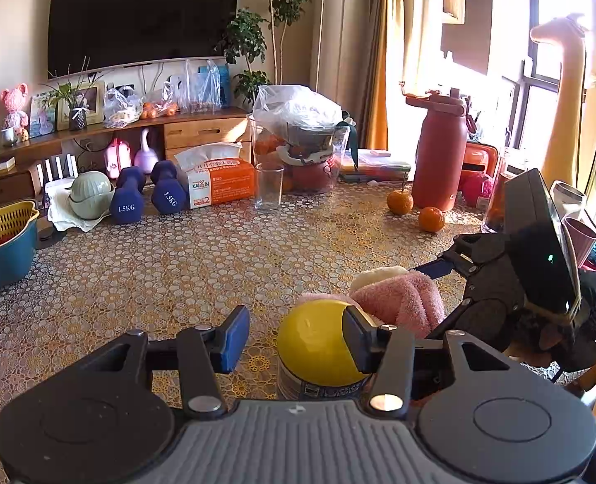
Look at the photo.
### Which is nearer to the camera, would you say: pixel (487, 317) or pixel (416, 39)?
Pixel (487, 317)

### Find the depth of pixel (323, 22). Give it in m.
1.47 m

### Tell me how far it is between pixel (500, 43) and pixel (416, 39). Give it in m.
1.13 m

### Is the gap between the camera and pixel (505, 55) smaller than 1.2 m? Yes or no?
No

